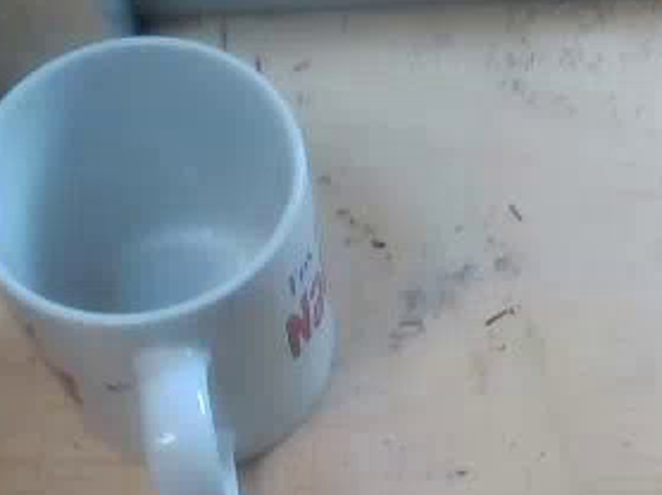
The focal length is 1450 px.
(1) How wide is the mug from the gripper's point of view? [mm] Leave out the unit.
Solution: 79
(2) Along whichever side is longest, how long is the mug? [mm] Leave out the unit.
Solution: 123
